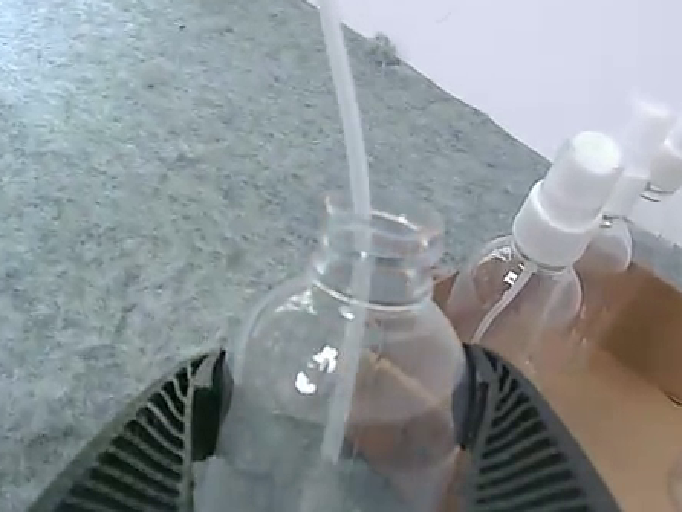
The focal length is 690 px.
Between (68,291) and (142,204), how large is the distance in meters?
0.066

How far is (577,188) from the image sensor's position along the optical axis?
0.189 m

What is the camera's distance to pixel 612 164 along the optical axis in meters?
0.185

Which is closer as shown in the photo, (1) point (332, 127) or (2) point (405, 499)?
(2) point (405, 499)

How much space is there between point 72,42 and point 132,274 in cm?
21.3

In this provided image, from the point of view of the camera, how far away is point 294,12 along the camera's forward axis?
55.3cm

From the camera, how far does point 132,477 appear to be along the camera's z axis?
9.5 centimetres

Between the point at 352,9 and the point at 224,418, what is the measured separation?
0.513m

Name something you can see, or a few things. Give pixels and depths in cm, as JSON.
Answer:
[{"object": "open bottle", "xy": [314, 370], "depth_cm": 11.5}]

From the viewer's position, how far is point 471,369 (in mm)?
125

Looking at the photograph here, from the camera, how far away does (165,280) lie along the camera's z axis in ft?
0.990

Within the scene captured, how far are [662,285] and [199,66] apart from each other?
30.7cm

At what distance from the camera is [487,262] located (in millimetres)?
222

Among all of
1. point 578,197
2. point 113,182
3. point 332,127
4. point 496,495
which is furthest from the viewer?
point 332,127

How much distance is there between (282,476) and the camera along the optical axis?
12.0 cm

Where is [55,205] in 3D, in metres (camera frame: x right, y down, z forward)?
(-0.131, -0.023, 0.320)

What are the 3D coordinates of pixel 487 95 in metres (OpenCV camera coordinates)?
(0.110, -0.121, 0.513)

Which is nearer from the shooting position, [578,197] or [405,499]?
[405,499]
